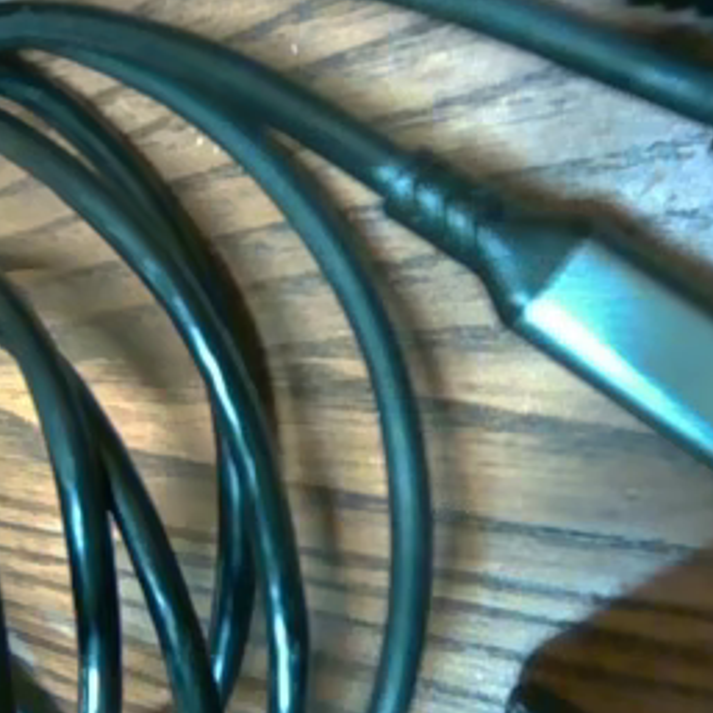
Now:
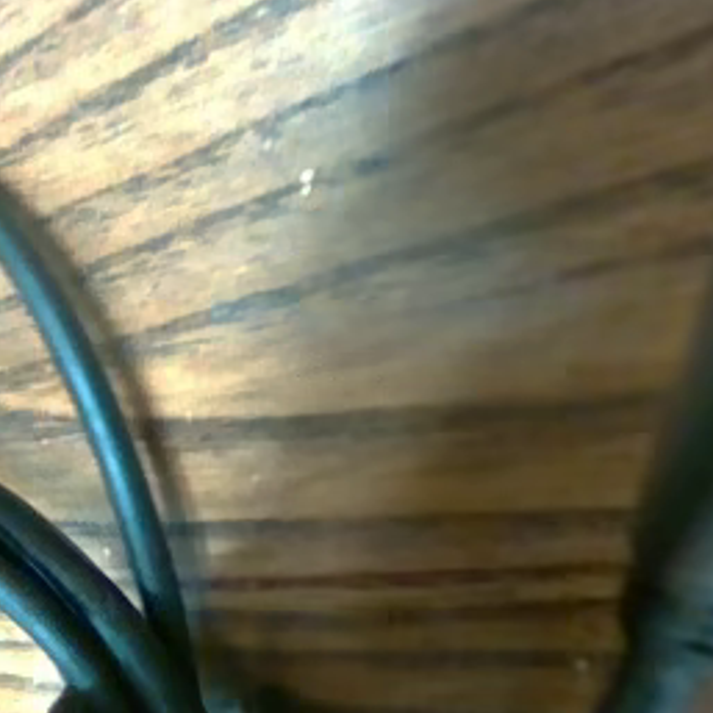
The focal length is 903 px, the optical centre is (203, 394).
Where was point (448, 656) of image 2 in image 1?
out of view
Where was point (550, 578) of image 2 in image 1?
out of view
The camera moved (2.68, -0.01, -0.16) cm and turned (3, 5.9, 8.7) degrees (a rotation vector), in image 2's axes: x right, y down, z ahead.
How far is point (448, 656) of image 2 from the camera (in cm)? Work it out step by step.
Match in image 1: out of view, so can't triangulate
Depth by eye ≈ 8.3 cm
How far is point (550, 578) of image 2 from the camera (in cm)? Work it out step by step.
Match in image 1: out of view, so can't triangulate
Depth by eye ≈ 7.6 cm
